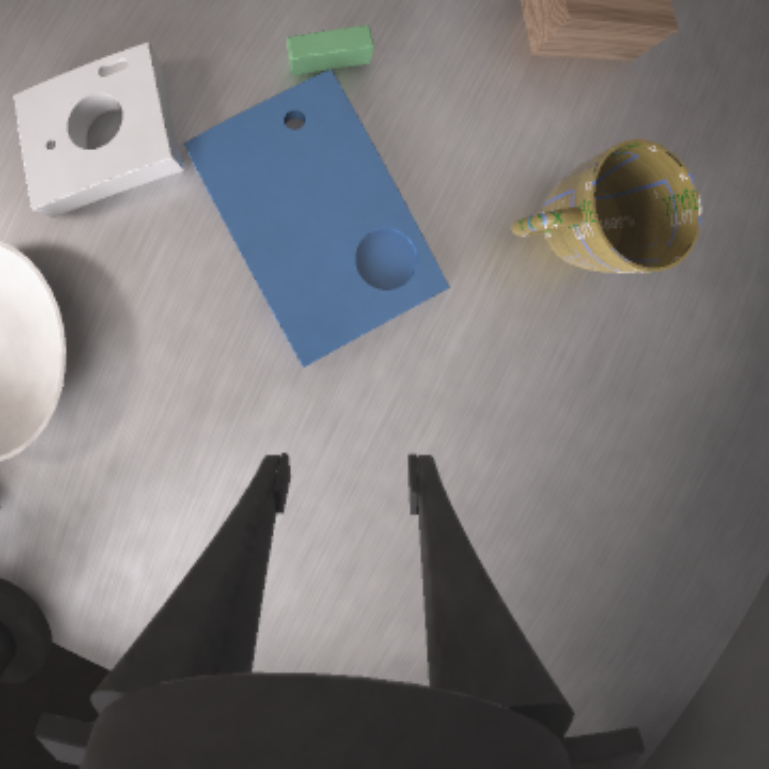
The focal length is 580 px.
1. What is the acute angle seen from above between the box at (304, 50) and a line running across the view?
roughly 12°
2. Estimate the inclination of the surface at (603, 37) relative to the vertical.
roughly 0°
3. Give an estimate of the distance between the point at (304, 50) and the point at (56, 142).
roughly 16 cm
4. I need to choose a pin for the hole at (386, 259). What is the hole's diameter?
roughly 4 cm
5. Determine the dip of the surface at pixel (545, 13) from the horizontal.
roughly 90°
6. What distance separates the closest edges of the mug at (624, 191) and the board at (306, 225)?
roughly 5 cm
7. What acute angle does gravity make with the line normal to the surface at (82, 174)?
roughly 1°
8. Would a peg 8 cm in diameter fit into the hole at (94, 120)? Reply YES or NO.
NO
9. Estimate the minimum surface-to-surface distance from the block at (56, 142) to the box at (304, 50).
roughly 8 cm
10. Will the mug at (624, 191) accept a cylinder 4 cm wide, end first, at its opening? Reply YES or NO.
YES
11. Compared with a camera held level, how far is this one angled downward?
roughly 79°
